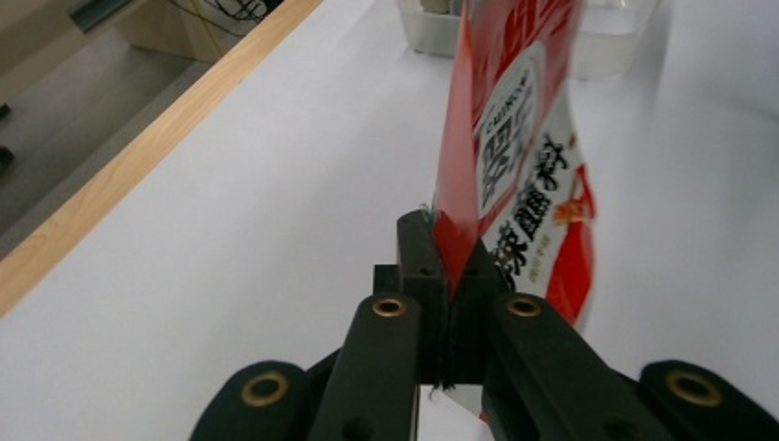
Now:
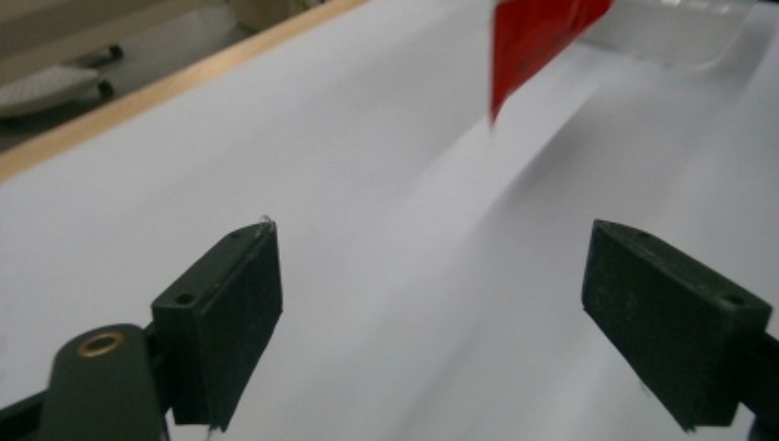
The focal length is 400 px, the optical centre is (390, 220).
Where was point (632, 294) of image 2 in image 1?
on the gripper
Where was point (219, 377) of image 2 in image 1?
on the gripper
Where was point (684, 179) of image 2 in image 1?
[622, 220]
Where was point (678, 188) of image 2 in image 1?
[619, 232]
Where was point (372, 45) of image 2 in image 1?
[290, 111]
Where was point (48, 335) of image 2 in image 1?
out of view
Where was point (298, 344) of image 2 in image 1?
out of view
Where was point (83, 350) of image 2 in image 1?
on the gripper
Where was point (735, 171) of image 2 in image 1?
[665, 201]
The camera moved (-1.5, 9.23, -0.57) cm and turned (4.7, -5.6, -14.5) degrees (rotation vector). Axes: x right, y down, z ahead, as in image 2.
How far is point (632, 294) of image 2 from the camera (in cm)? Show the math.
Same point in image 1: it moves with the camera, so can't triangulate
Depth ≈ 8.3 cm
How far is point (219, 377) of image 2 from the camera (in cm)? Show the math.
Same point in image 1: it moves with the camera, so can't triangulate
Depth ≈ 7.1 cm
